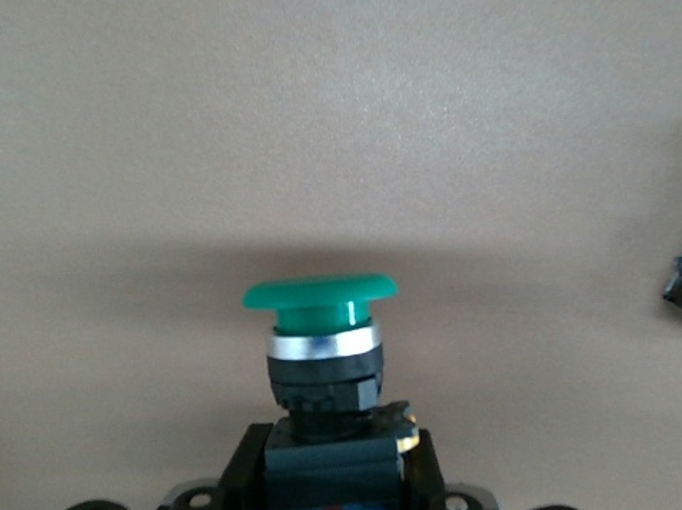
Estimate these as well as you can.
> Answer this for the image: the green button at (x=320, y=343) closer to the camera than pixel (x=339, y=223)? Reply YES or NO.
YES
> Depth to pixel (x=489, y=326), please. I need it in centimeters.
20.7 cm
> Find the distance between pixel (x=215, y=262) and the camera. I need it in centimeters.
21.0 cm
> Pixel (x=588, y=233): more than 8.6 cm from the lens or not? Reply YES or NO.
YES
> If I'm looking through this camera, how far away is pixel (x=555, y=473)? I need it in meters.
0.212 m
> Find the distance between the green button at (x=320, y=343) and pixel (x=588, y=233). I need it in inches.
4.7 in
